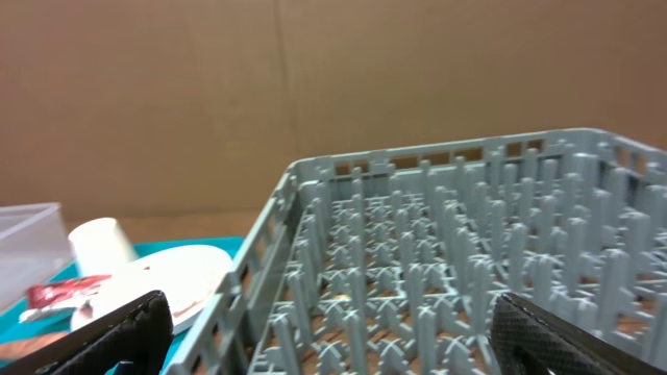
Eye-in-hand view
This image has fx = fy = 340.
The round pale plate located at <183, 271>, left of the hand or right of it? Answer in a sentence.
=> Measured against the claw, the round pale plate located at <183, 271> lies left.
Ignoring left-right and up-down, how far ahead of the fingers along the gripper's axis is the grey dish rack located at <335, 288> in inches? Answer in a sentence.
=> In the pointing direction, the distance still to close between the jaws and the grey dish rack located at <335, 288> is 9.3 in.
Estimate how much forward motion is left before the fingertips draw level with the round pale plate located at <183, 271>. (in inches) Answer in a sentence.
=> Looking down the gripper's axis, the fingertips are behind the round pale plate located at <183, 271> by 12.1 in.
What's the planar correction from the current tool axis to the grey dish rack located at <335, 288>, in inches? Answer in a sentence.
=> In the end effector's frame, pointing the fingers straight at the grey dish rack located at <335, 288> calls for a shift of 0.2 in to the right and 7.9 in down.
